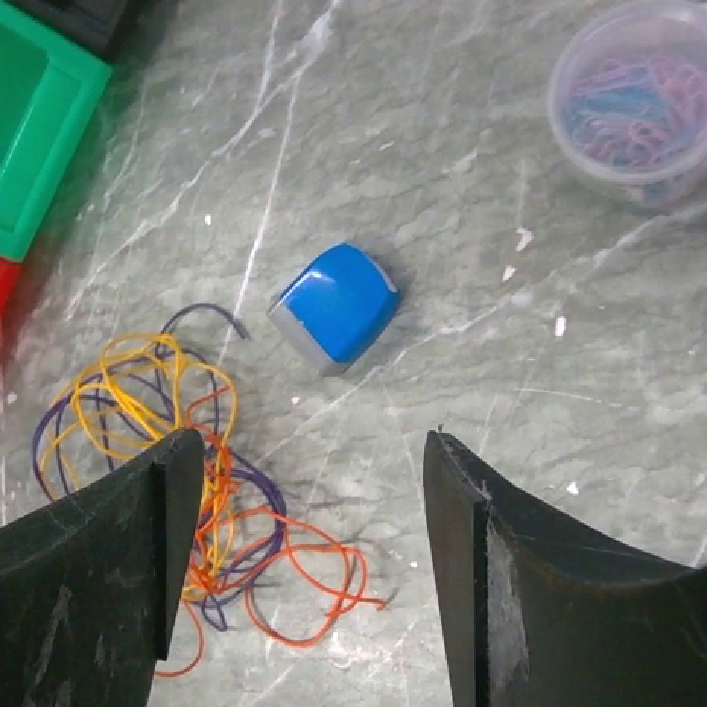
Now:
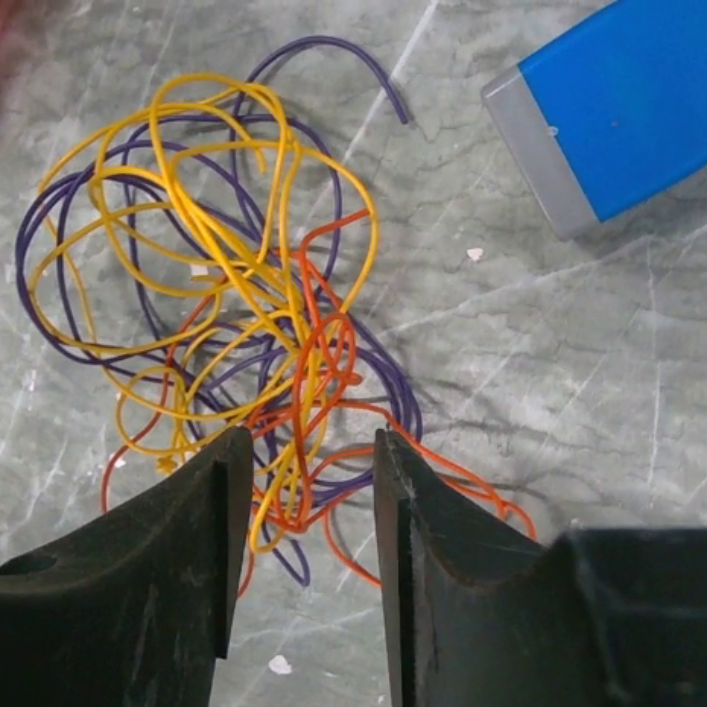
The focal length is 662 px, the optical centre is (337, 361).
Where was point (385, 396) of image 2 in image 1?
[266, 502]
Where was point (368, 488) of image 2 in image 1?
[269, 568]
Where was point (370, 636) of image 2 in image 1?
[294, 692]
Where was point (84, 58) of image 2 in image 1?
[70, 342]
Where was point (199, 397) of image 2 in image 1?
hidden
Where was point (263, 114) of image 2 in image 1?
[170, 351]
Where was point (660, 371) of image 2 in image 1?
[406, 440]
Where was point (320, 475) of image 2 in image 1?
[236, 567]
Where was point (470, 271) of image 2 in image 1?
[295, 410]
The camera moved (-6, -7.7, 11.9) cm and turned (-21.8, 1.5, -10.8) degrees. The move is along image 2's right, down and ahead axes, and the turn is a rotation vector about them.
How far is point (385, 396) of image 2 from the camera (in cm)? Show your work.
Same point in image 1: (266, 502)
Lens distortion: small
Without the rotation = (266, 502) rotated by (21.8, -1.5, 10.8) degrees = (247, 231)
Parallax in y = 231 - 396 = -165 px
Pixels from centre = 231 - 361 = -130 px
Depth = (focal length · move down - pixels from centre · move ahead) / parallax = (662 · (-7.7) - (-130) · 11.9) / (-165) = (-5097.4 - (-1547)) / (-165) = -3550.4 / (-165) = 21.5 cm
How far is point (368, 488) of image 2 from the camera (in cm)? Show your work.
Same point in image 1: (269, 568)
Lens distortion: small
Without the rotation = (269, 568) rotated by (21.8, -1.5, 10.8) degrees = (241, 294)
Parallax in y = 294 - 488 = -194 px
Pixels from centre = 294 - 361 = -67 px
Depth = (focal length · move down - pixels from centre · move ahead) / parallax = (662 · (-7.7) - (-67) · 11.9) / (-194) = (-5097.4 - (-797.3)) / (-194) = -4300.1 / (-194) = 22.2 cm
